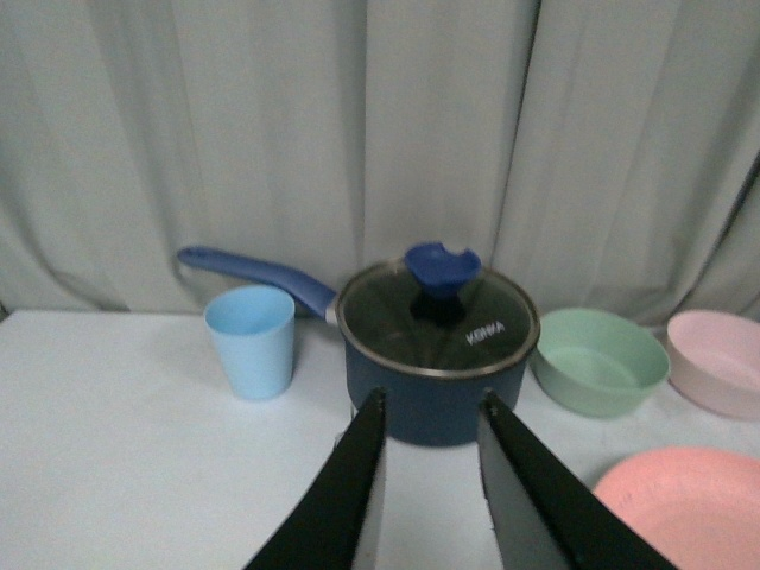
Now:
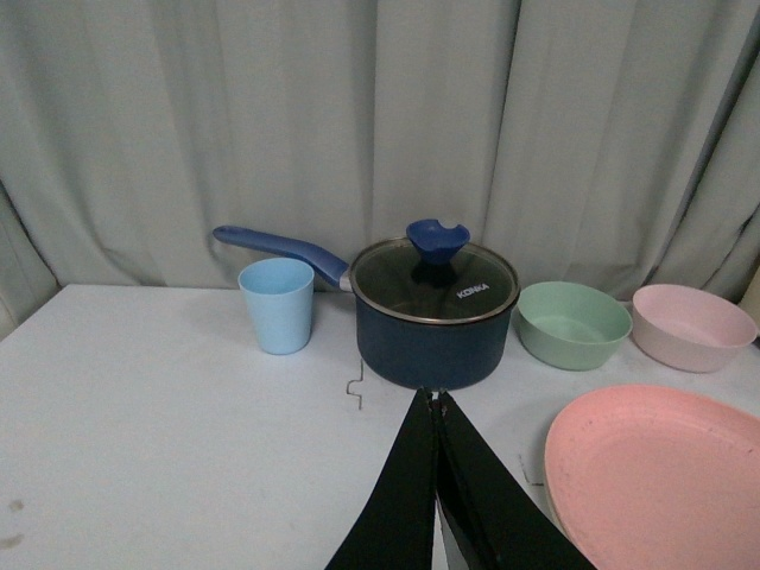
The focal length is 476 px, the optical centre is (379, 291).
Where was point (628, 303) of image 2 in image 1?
[658, 330]
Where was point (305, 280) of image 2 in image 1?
[285, 315]
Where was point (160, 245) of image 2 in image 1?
[118, 268]
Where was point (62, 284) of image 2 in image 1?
[8, 310]
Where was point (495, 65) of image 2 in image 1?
[512, 58]
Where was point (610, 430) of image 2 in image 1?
[653, 504]
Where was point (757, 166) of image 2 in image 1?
out of view
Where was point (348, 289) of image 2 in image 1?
[335, 325]
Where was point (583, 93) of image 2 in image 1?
[618, 91]
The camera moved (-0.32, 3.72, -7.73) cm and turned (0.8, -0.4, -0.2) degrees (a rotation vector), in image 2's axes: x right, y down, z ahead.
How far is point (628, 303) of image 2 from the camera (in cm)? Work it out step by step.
Match in image 1: (658, 330)
Lens distortion: small
Without the rotation = (658, 330) rotated by (-0.8, 0.4, 0.2) degrees = (663, 338)
Disparity in x = 663 - 628 = 35 px
Pixels from centre = 663 - 379 = 284 px
Depth = (focal length · move right - pixels from centre · move ahead) / disparity = (476 · (-0.32) - 284 · (-7.73)) / 35 = (-152.32 - (-2195.32)) / 35 = 2043 / 35 = 58.4 cm
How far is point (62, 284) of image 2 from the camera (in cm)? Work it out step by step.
Match in image 1: (8, 310)
Lens distortion: small
Without the rotation = (8, 310) rotated by (-0.8, 0.4, 0.2) degrees = (13, 315)
Disparity in x = 13 - 62 = -49 px
Pixels from centre = 13 - 379 = -366 px
Depth = (focal length · move right - pixels from centre · move ahead) / disparity = (476 · (-0.32) - (-366) · (-7.73)) / (-49) = (-152.32 - 2829.18) / (-49) = -2981.5 / (-49) = 60.8 cm
